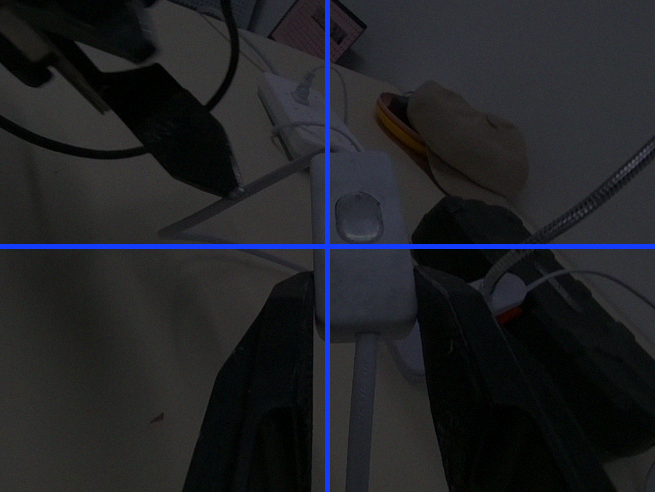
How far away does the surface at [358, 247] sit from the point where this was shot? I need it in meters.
0.099
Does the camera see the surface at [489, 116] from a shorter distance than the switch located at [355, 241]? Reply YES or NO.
NO
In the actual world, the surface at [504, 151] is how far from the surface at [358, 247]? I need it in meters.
0.595
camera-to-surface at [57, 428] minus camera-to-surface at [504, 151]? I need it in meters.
-0.447
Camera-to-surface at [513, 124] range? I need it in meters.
0.645
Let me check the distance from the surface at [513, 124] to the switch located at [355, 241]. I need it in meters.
0.651
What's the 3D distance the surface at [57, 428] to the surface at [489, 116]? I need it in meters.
0.640
